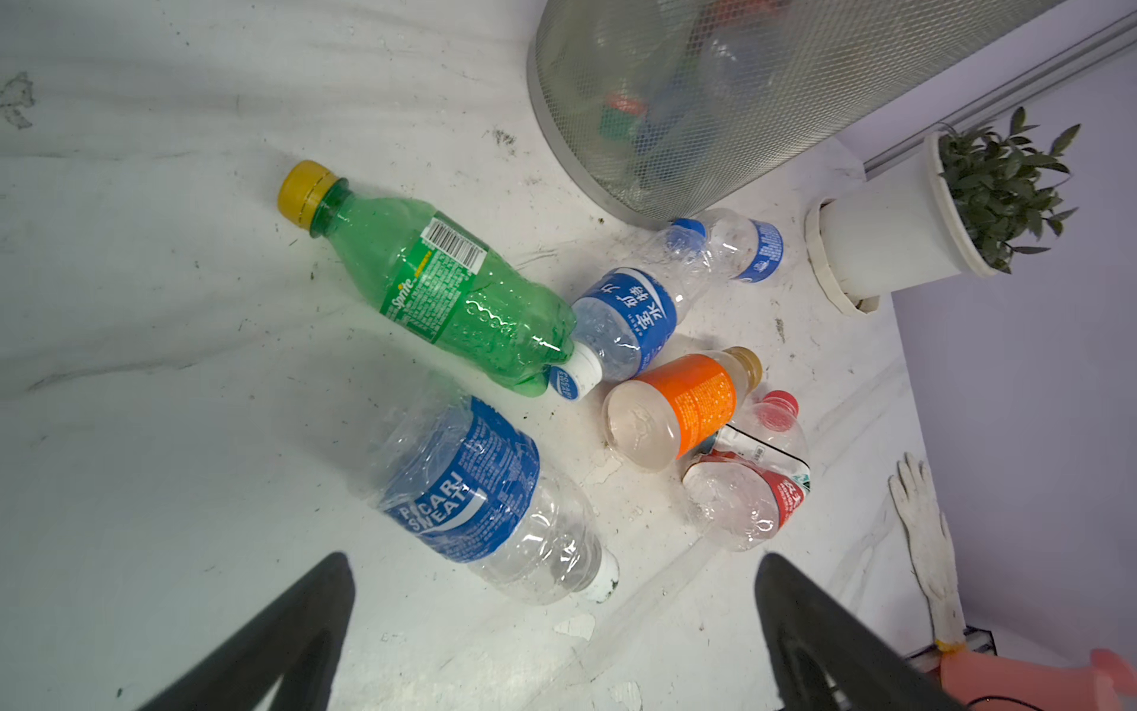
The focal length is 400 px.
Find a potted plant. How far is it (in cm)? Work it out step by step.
Location: (933, 220)
Opposite edges: (929, 136), (968, 271)
Size in the image = √((968 - 929)² + (271 - 136)²) = 141 px
Actual size ≈ 14.6 cm
Depth = focal length · actual size / size in the image = 400 · 14.6 / 141 = 41.4 cm
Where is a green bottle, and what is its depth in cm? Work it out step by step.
Location: (424, 270)
Opposite edges: (391, 318), (458, 224)
Size in the image = √((458 - 391)² + (318 - 224)²) = 115 px
Actual size ≈ 5.6 cm
Depth = focal length · actual size / size in the image = 400 · 5.6 / 115 = 19.5 cm
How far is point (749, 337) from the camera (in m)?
0.42
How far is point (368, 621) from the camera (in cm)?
19.7
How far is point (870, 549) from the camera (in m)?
0.45
